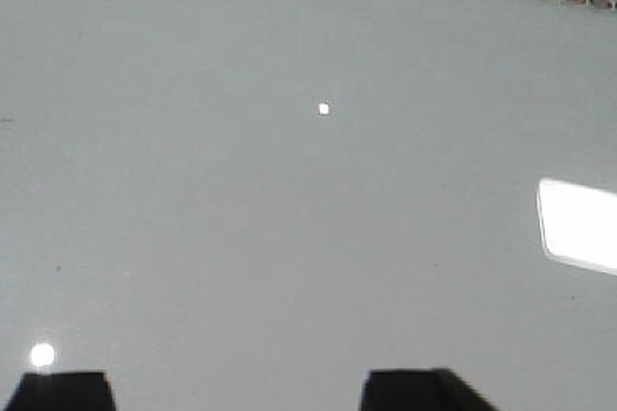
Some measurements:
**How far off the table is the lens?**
The camera is at 40.6 centimeters.

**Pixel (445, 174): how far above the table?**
Its height is 0.0 centimeters.

